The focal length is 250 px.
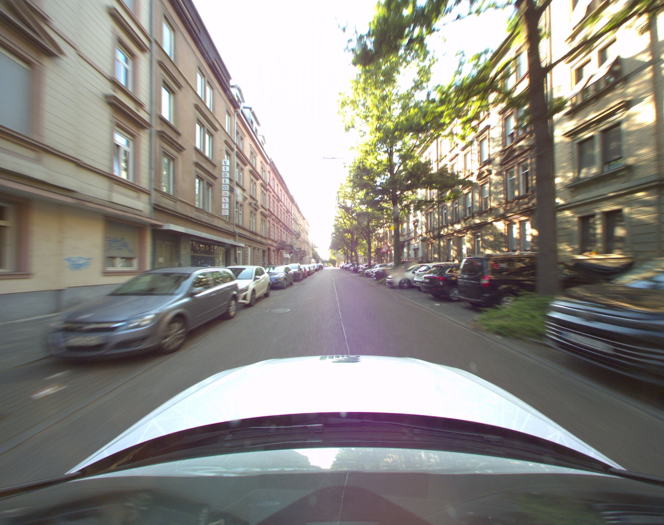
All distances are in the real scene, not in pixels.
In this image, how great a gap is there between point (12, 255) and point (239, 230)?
52.4 ft

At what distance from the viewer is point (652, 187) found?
29.4 feet

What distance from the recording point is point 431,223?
28462 mm

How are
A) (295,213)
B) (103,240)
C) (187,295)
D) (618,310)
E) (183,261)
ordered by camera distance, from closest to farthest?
1. (618,310)
2. (187,295)
3. (103,240)
4. (183,261)
5. (295,213)

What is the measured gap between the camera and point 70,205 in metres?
7.75

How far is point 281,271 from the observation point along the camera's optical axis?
52.7ft

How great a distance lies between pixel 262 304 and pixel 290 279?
751cm

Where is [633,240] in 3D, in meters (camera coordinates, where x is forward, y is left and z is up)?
(9.53, -11.37, 0.76)

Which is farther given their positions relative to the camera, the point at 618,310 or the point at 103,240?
the point at 103,240

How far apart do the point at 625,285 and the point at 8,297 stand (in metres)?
13.0

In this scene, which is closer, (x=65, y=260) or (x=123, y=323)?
(x=123, y=323)

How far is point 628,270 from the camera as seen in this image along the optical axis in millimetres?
3955

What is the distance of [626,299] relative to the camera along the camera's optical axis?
2.99 m

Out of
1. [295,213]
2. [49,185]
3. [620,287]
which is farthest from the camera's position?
[295,213]

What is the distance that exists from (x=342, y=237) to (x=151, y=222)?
140ft

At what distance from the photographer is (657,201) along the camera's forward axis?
8.87 metres

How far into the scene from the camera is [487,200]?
754 inches

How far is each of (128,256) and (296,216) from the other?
5025 cm

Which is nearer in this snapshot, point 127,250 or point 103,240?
point 103,240

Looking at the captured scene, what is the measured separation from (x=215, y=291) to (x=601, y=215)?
50.3 feet

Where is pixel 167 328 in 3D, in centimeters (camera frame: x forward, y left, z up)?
(422, 288, -113)

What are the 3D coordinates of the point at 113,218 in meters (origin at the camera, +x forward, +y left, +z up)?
(9.30, 8.36, 1.57)

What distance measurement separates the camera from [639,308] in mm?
2710
